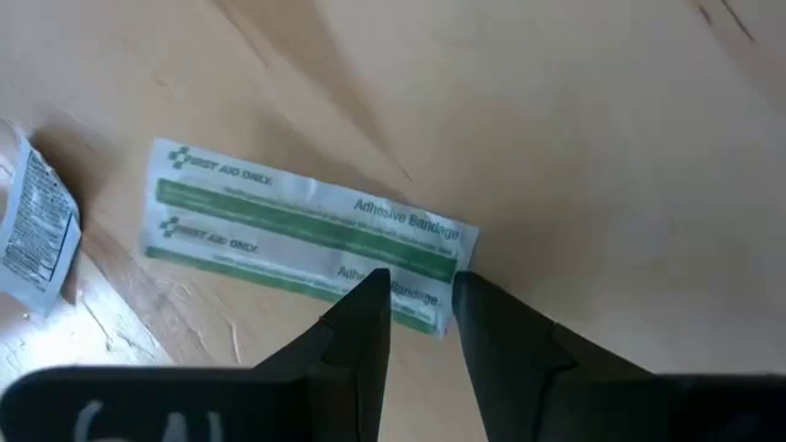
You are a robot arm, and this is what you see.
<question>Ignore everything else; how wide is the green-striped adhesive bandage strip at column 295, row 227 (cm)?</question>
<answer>3.2 centimeters</answer>
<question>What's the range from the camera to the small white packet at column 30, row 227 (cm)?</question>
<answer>12.6 centimeters</answer>
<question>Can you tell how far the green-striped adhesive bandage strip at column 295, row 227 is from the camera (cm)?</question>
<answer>10.5 centimeters</answer>
